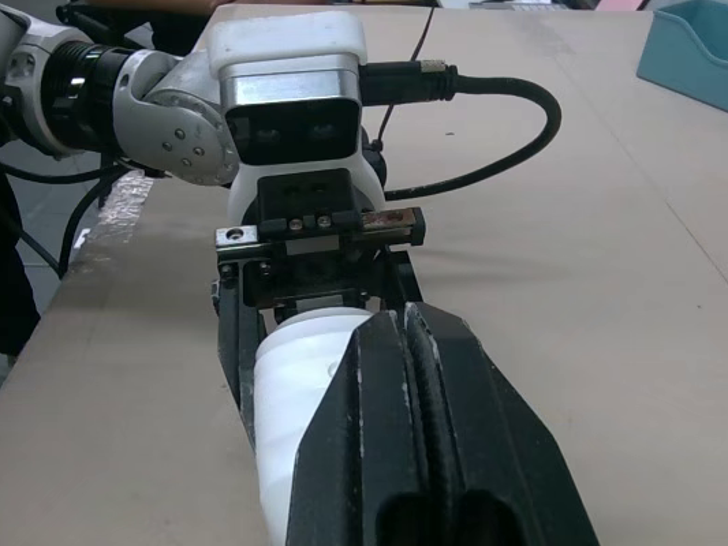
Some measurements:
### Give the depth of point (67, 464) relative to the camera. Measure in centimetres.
About 21.6 cm

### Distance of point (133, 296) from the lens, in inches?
About 11.5 in

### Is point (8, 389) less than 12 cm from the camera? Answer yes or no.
No

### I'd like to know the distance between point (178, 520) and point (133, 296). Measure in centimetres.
About 13.4 cm

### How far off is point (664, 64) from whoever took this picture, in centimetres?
About 51.2 cm

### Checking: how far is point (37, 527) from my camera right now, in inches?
About 7.8 in

